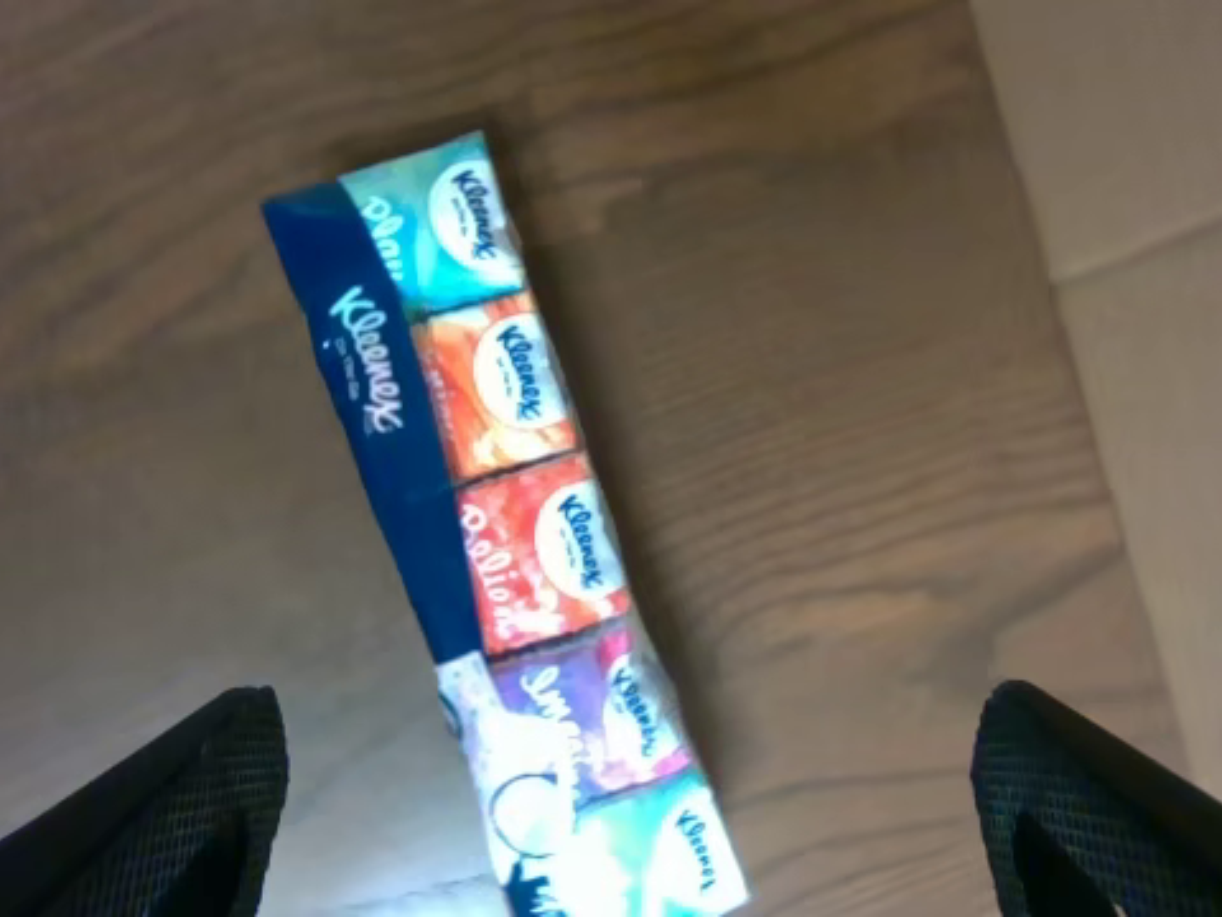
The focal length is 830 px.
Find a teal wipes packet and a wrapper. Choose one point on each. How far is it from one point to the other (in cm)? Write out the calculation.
Teal wipes packet: at (423, 194), depth ≈ 25.3 cm
Wrapper: at (609, 844), depth ≈ 25.5 cm
Offset in the image plane ≈ 20.8 cm
Depth offset = 25.5 − 25.3 = 0.2 cm
Straight-line distance = √(offset in the image plane² + depth offset²) = √(20.8² + 0.2²) = 20.8 cm
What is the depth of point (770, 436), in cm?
32.4
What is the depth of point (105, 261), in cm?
29.4
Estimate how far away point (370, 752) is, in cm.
30.1
